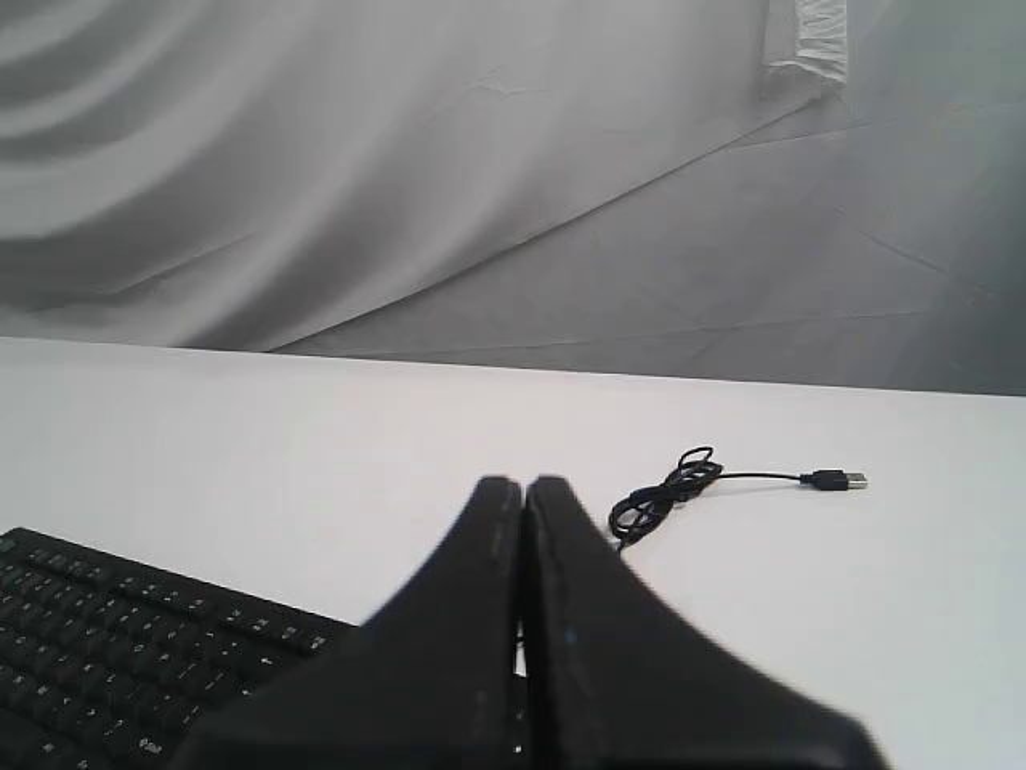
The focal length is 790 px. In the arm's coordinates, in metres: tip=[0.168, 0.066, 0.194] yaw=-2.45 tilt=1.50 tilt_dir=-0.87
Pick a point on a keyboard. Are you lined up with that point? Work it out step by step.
Keyboard: pixel (119, 648)
Going straight down, the gripper lands: below the picture
Gap right in the picture ≈ -0.220 m
Gap up in the picture ≈ 0.214 m
Picture right, in the arm's axes = (cos(yaw), sin(yaw)) = (cos(-2.45), sin(-2.45)) = (-0.770, -0.638)
Picture up, in the arm's axes = (-sin(yaw), cos(yaw)) = (0.638, -0.770)
Move = gap right × picture right + gap up × picture up = -0.220 × (-0.770, -0.638) + 0.214 × (0.638, -0.770) = (0.306, -0.024) m
Goal = tip + move = (0.168, 0.066) + (0.306, -0.024) = (0.474, 0.042) m
Distance to move = √(0.306² + (-0.024)²) = 0.307 m
Lined up (within 0.02 m)? 0.307 ≥ 0.02, so no
